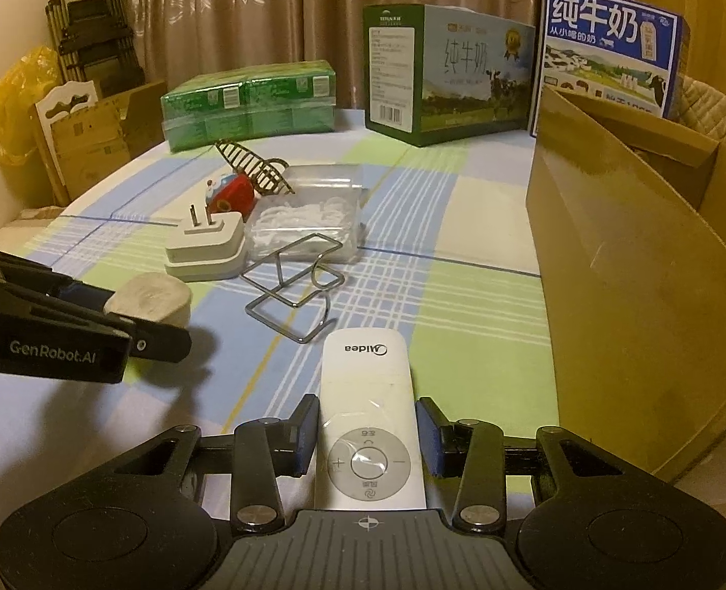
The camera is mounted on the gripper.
For this image, determine the depth of the spot at pixel x=559, y=417. (Unit: inches)
6.6 inches
Which sits in front relative to the camera, the spot at pixel x=553, y=43 or the spot at pixel x=162, y=18?
The spot at pixel x=553, y=43
camera to the spot at pixel x=112, y=404 distance pls
(Unit: inches)
6.9 inches
Please report the distance between the lens and the spot at pixel x=502, y=105. (Unit: inches)
20.8 inches
How far off is the spot at pixel x=553, y=43 from the spot at pixel x=502, y=105? (Unit: inches)
5.6 inches
For the log: distance between the spot at pixel x=335, y=207 and the spot at pixel x=112, y=404? (Unit: inches)
8.3 inches
I want to know how far the spot at pixel x=683, y=453 is from the camera. (Unit: inches)
2.4 inches
Find the distance between the spot at pixel x=335, y=207 and the camera. (Unit: inches)
11.5 inches
